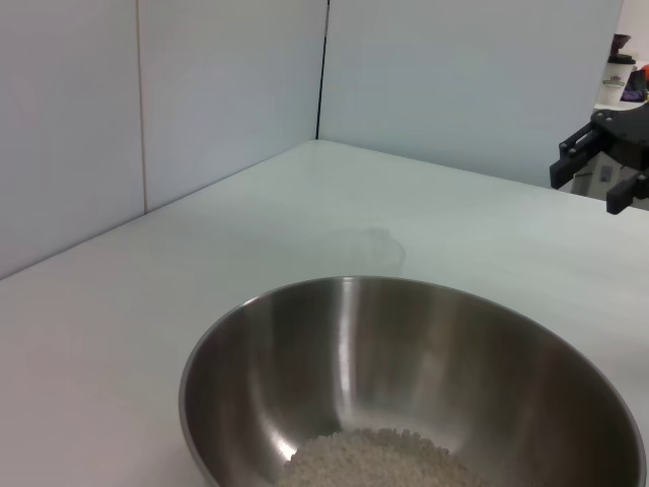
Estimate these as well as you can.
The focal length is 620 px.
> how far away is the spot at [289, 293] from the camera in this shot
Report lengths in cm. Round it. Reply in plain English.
Seen from the camera, the spot at [289, 293] lies at a depth of 40cm.
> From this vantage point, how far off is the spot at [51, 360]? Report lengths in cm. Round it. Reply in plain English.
The photo places the spot at [51, 360] at a depth of 45cm.
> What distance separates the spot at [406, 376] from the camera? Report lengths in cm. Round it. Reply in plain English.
The camera is separated from the spot at [406, 376] by 41cm.
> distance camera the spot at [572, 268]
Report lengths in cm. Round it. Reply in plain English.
The spot at [572, 268] is at a depth of 64cm.
